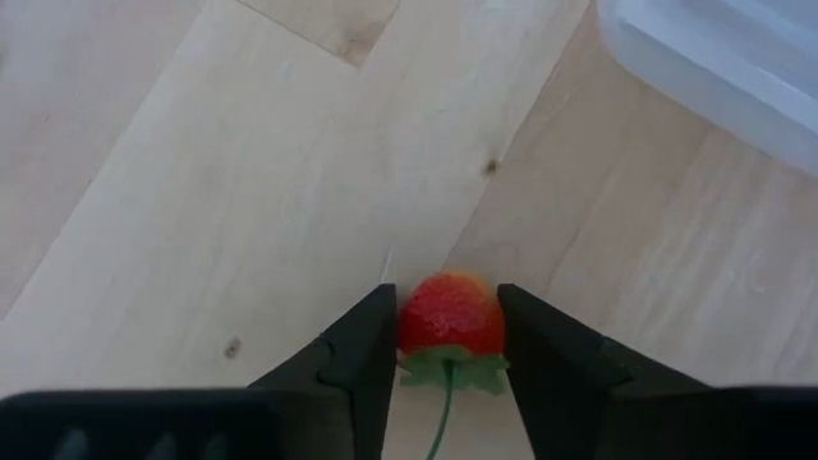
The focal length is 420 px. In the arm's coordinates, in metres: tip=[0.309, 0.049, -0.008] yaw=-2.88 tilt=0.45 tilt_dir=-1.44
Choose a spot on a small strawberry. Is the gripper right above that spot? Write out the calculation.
Small strawberry: pixel (450, 318)
Spot straight below the gripper: (450, 305)
Offset right in the image ≈ -0.003 m
Offset up in the image ≈ -0.001 m
Image right, in the arm's axes = (cos(yaw), sin(yaw)) = (cos(-2.88), sin(-2.88)) = (-0.966, -0.259)
Image up, in the arm's axes = (-sin(yaw), cos(yaw)) = (0.259, -0.966)
Move = offset right · image right + offset up · image up = -0.003 · (-0.966, -0.259) + (-0.001) · (0.259, -0.966) = (0.003, 0.002) m
Goal = tip + move = (0.309, 0.049) + (0.003, 0.002) = (0.312, 0.051) m
Distance to move = √(0.003² + 0.002²) = 0.004 m
Lined up (within 0.02 m)? 0.004 < 0.02, so yes
